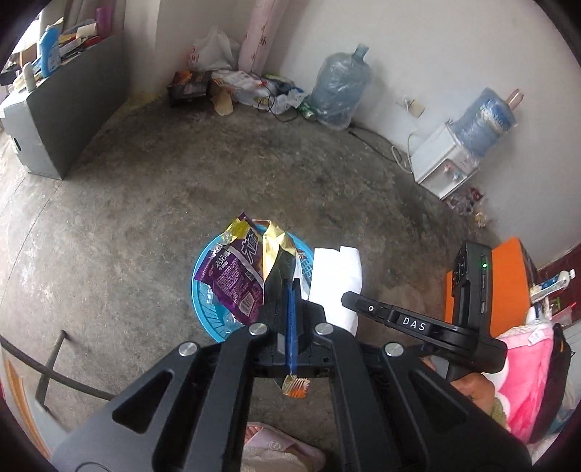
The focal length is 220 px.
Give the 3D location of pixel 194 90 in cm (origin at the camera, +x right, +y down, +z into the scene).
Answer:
(-42.2, -61.1, 75.7)

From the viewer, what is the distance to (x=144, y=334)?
0.432 meters

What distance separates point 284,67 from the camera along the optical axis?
1092 millimetres

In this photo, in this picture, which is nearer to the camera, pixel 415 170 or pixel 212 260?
pixel 212 260

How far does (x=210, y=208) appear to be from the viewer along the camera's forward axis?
65.8cm

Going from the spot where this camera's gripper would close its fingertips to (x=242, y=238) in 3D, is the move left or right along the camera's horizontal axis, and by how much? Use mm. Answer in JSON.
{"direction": "left", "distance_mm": 84}

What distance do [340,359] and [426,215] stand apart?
1.204 meters

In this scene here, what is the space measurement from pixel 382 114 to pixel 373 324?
117.6 cm

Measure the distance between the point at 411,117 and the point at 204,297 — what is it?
55.41 inches

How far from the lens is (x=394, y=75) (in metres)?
0.929

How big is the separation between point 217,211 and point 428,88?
129.6 centimetres

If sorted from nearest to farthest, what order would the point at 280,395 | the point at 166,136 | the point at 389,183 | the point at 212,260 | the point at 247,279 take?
the point at 212,260 < the point at 247,279 < the point at 280,395 < the point at 166,136 < the point at 389,183

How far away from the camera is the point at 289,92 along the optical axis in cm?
99.2

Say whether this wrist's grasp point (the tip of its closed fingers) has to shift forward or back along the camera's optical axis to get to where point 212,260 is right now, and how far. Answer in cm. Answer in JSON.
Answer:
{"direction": "forward", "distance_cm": 18.5}

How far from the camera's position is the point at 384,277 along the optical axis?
2.472 ft

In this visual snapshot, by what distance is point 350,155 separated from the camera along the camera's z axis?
3.362ft

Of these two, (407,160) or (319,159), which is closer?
(319,159)

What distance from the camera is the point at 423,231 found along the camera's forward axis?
3.156ft

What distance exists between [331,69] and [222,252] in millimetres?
1000

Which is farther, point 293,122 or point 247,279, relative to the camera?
point 293,122

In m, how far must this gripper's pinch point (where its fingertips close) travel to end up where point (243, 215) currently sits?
0.310

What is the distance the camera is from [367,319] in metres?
0.655

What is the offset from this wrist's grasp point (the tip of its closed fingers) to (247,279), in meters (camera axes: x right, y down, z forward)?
(-0.072, 0.044, 0.221)

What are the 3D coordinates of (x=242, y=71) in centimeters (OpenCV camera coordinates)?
(-25.9, -82.4, 91.6)

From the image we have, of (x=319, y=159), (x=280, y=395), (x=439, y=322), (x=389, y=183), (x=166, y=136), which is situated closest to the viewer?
(x=439, y=322)

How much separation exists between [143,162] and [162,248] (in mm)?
351

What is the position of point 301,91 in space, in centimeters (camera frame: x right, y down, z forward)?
(5.4, -79.8, 109.6)
